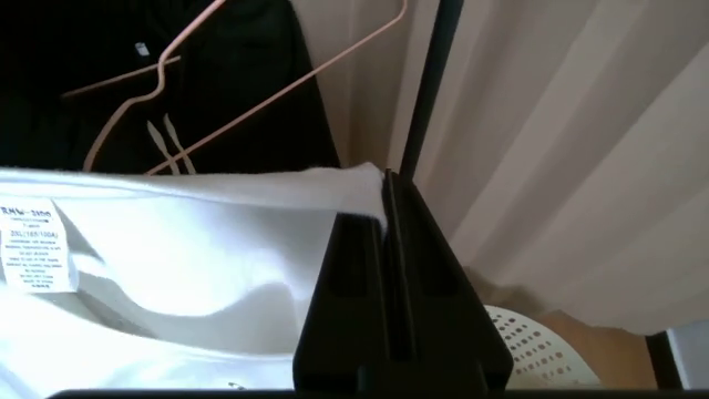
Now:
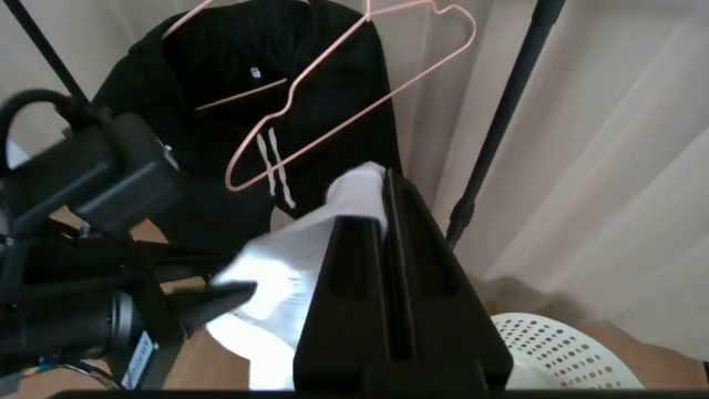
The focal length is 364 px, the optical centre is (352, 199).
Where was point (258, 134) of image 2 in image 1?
[143, 122]
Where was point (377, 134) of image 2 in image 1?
[304, 121]
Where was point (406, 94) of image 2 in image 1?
[337, 77]
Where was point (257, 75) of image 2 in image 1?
[144, 53]
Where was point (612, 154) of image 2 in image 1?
[553, 136]
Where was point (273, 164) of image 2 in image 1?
[173, 154]
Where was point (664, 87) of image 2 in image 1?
[601, 62]
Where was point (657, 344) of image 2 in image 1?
[604, 323]
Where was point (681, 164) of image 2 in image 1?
[621, 145]
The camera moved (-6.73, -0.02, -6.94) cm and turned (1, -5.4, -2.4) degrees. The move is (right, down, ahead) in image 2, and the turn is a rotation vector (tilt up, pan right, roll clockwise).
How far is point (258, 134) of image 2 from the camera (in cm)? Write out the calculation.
Same point in image 1: (143, 122)
Lens distortion: small
Corrected for the turn = (143, 122) rotated by (-1, 5.4, 2.4) degrees = (190, 125)
Parallax in x = 190 - 258 = -68 px
Pixels from centre = 190 - 352 = -162 px
Depth = (focal length × move right - pixels from centre × move ahead) / parallax = (364 × (-6.73) - (-162) × (-6.94)) / (-68) = (-2449.72 - 1124.28) / (-68) = -3574 / (-68) = 52.6 cm
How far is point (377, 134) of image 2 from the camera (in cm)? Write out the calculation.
Same point in image 1: (304, 121)
Lens distortion: small
Corrected for the turn = (304, 121) rotated by (-1, 5.4, 2.4) degrees = (342, 127)
Parallax in x = 342 - 377 = -35 px
Pixels from centre = 342 - 352 = -10 px
Depth = (focal length × move right - pixels from centre × move ahead) / parallax = (364 × (-6.73) - (-10) × (-6.94)) / (-35) = (-2449.72 - 69.4) / (-35) = -2519.12 / (-35) = 72.0 cm
